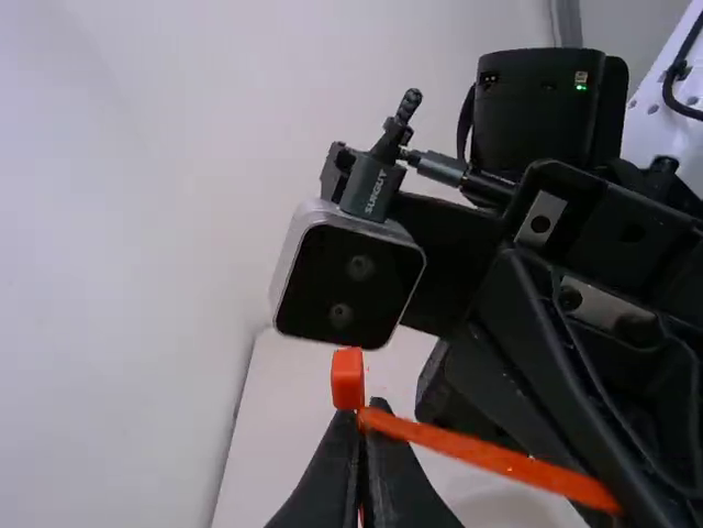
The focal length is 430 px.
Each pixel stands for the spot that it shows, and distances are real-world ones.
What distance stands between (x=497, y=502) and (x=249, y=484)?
1.157ft

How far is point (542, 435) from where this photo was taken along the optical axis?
95 mm

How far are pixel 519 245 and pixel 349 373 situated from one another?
0.302ft

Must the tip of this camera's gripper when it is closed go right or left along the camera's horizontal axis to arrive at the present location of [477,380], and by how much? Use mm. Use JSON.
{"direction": "right", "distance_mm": 33}

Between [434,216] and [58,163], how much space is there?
606 mm

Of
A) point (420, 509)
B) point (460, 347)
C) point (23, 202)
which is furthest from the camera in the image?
point (23, 202)

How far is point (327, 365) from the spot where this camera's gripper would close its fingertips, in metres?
0.726

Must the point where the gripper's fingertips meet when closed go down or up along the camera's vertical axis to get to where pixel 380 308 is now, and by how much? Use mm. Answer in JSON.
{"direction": "up", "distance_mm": 21}

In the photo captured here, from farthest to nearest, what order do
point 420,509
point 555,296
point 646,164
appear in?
point 646,164
point 555,296
point 420,509

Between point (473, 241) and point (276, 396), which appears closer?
point (473, 241)

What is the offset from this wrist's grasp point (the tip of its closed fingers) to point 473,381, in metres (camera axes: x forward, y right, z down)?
(0.031, 0.033, -0.001)

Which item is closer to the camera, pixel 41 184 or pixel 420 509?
pixel 420 509

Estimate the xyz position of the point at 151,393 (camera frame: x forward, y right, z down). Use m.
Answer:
(0.575, -0.284, 0.169)

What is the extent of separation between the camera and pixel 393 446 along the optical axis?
7.2cm

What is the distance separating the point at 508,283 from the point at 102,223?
2.084 ft

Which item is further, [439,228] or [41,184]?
[41,184]

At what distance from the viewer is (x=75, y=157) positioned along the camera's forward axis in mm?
599

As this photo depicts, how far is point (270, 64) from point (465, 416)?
2.523ft

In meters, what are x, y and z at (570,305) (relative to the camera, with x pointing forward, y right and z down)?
(0.125, 0.061, 0.011)

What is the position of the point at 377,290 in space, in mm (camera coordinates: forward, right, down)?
(140, 5, 7)

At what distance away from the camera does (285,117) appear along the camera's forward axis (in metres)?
0.807

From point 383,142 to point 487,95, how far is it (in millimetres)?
99

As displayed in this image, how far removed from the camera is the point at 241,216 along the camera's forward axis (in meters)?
0.880

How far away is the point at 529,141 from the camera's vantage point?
19.7 centimetres

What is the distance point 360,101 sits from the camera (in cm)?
80.9

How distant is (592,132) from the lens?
0.652 ft

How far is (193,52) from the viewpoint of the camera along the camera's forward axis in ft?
2.444
